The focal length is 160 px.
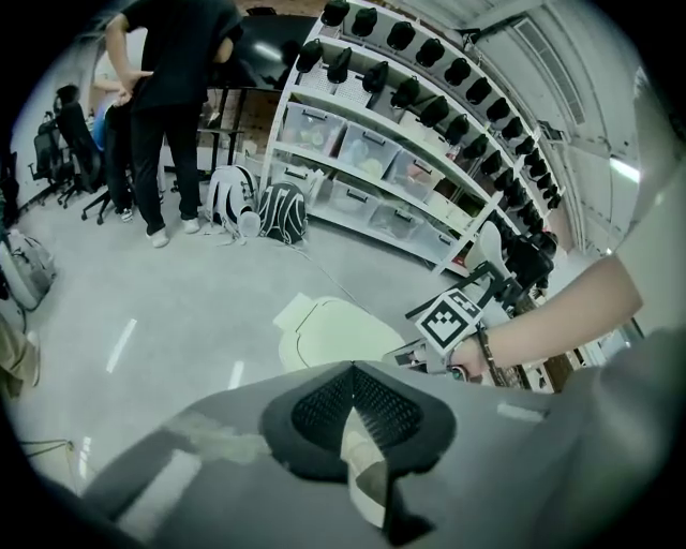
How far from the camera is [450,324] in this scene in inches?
8.20

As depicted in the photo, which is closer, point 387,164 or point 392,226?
point 387,164

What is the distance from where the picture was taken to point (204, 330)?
0.529 m

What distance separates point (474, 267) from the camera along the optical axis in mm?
668

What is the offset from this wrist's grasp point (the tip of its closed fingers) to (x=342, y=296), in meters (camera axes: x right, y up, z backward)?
(-0.030, -0.066, -0.882)

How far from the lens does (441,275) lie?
184.1cm

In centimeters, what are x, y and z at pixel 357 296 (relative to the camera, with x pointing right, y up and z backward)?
(7.5, -12.6, -104.5)

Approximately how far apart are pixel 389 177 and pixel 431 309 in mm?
1266

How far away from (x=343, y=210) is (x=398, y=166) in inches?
22.53

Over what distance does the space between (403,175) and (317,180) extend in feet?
2.208

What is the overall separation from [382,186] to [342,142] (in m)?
0.452

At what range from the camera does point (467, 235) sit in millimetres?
1387

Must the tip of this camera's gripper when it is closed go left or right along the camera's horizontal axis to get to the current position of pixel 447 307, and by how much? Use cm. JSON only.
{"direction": "right", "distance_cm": 14.6}

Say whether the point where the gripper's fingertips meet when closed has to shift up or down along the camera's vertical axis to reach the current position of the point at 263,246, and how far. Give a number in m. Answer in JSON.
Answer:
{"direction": "up", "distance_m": 0.266}

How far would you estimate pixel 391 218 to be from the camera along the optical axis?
135.5 cm

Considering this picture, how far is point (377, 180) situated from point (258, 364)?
136.8cm

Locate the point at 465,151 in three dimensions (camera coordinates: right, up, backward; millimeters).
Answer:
(932, 980, -894)

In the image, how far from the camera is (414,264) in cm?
172.6

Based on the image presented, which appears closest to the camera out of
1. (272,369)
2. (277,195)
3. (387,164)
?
(272,369)

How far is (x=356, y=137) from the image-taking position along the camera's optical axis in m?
0.916

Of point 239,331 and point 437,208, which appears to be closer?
point 239,331

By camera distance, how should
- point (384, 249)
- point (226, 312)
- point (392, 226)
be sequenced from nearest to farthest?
point (226, 312) < point (392, 226) < point (384, 249)

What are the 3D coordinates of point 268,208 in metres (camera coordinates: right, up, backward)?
(-0.500, 0.445, -0.939)

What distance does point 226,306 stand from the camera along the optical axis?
2.128ft

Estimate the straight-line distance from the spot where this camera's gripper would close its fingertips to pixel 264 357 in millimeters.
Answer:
640

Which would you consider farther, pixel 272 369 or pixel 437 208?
pixel 437 208

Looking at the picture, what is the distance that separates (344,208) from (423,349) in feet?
4.257
